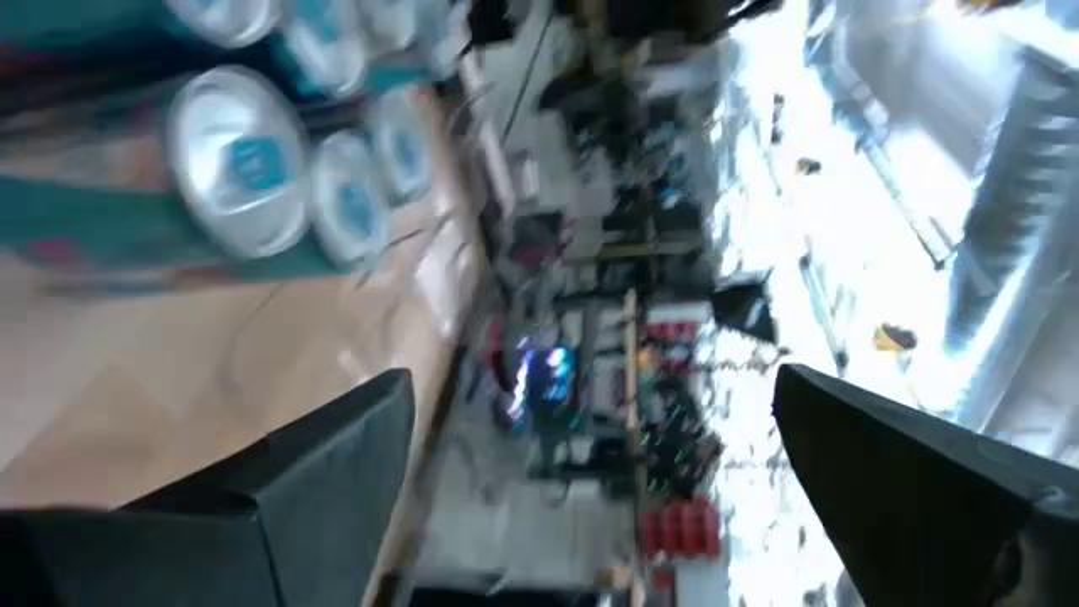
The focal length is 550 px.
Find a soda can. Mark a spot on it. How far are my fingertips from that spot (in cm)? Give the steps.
Where the fingertips would meet: pixel (590, 397), depth: about 10.9 cm
Soda can: pixel (155, 182), depth: about 13.4 cm
Forward = object depth - fingertip depth = 13.4 - 10.9 = 2.5 cm
Right of the fingertips: about -10.4 cm
Down from the fingertips: about -4.8 cm
Distance = sqrt(forward^2 + right^2 + down^2) = sqrt(2.5^2 + (-10.4)^2 + (-4.8)^2) = 11.7 cm
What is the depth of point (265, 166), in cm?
16.1
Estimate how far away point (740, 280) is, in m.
3.095
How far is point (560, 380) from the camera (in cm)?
318.5
